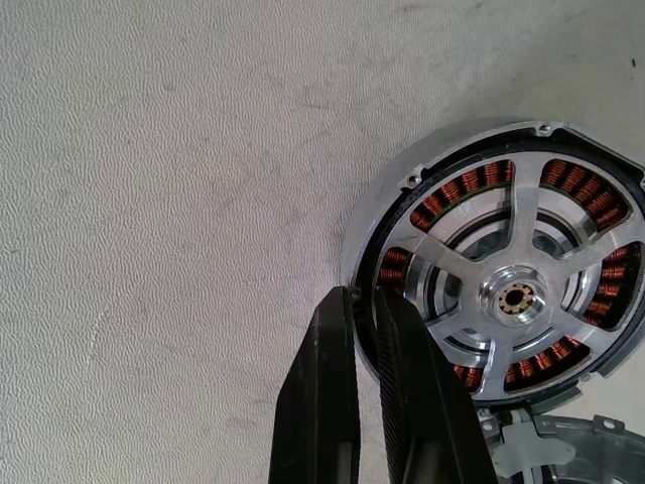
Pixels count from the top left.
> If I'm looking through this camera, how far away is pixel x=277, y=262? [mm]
about 136 mm
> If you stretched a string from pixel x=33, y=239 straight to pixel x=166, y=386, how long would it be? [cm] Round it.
about 6 cm
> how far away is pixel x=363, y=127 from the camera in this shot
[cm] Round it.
about 13 cm
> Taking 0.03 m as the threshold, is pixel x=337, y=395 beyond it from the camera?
yes
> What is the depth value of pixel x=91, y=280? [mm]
about 124 mm
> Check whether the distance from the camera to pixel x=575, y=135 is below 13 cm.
yes
